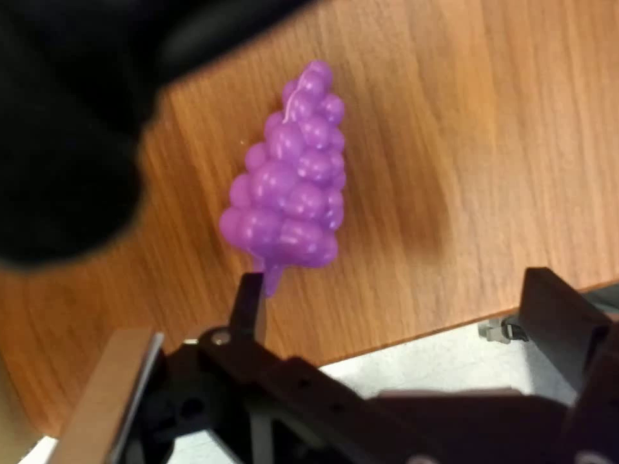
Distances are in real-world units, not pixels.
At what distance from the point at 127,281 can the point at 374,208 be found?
106mm

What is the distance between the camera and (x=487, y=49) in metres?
0.186

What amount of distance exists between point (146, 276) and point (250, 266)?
0.140 ft

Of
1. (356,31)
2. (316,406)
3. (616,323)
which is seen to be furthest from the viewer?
(356,31)

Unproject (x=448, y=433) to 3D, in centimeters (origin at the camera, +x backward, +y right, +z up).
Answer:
(-8.5, 2.5, -3.6)

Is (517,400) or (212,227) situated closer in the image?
(517,400)

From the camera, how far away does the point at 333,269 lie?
0.200 m

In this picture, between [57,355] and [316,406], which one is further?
[57,355]

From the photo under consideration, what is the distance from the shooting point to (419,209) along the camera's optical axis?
19.7 cm

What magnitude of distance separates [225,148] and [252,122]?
1.5 cm

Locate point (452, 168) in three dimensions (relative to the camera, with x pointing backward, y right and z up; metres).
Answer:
(-0.194, 0.059, 0.026)

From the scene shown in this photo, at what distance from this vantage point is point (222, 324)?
0.660 ft

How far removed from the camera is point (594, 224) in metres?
0.202

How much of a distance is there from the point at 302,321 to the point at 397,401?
111 millimetres

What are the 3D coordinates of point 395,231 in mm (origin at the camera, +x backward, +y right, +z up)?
(-198, 36, 0)

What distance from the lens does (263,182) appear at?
6.15 inches

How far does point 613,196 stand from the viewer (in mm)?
200

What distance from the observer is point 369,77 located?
0.185m

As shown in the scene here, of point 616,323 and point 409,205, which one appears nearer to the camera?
point 616,323

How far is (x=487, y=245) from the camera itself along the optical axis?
201 millimetres

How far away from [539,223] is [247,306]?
137 mm

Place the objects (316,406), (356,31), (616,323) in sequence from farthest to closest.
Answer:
(356,31) > (616,323) > (316,406)

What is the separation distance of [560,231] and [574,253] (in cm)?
1.2
